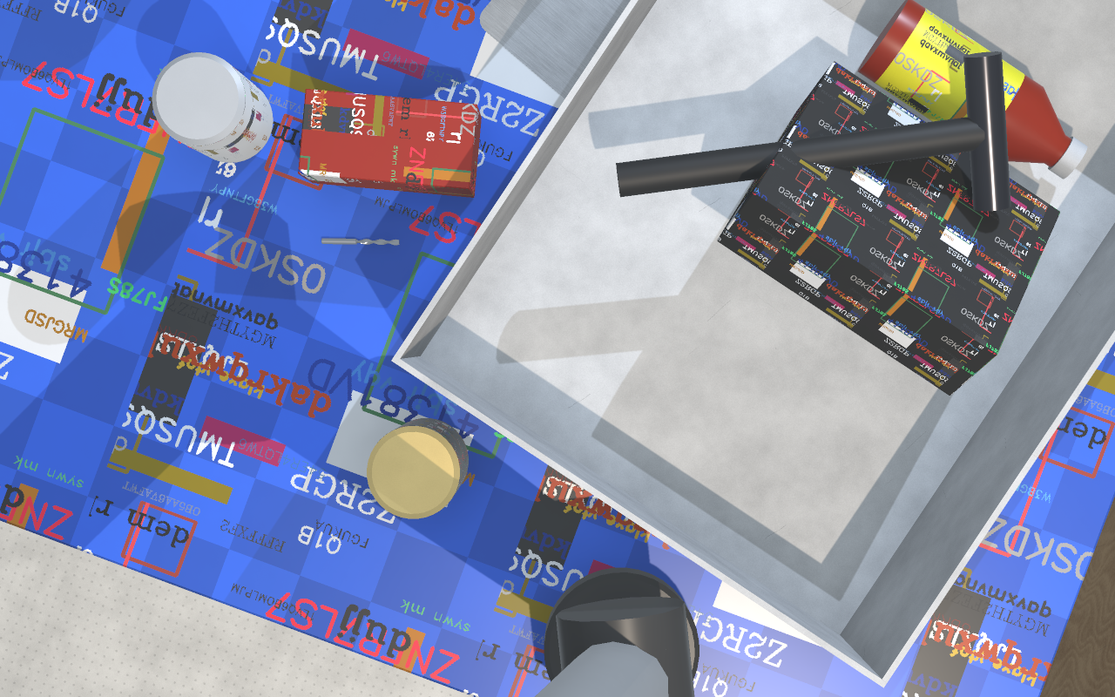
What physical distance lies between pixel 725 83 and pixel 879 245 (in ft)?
0.678

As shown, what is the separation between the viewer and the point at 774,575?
1.284m

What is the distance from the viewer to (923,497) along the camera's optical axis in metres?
1.284

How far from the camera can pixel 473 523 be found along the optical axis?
4.223ft

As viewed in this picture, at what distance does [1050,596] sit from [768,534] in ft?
0.740

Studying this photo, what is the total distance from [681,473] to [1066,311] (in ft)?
1.041

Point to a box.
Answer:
[891,239]

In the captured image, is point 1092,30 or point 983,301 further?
point 1092,30

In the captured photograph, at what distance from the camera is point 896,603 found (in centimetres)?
119.5

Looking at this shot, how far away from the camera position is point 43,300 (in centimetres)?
128.6

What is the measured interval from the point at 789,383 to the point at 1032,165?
0.831 ft

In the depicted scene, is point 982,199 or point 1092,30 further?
point 1092,30

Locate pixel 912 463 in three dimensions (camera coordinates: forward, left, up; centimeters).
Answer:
(128.4, -27.6, -8.9)

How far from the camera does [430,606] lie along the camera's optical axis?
1287 millimetres

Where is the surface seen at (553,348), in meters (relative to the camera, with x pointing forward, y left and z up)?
(1.283, 0.003, 0.000)

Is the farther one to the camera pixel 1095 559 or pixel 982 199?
pixel 1095 559

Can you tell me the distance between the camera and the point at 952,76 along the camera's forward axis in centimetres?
121.6

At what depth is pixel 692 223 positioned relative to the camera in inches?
50.50

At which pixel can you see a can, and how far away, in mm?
[417,468], 1165 mm
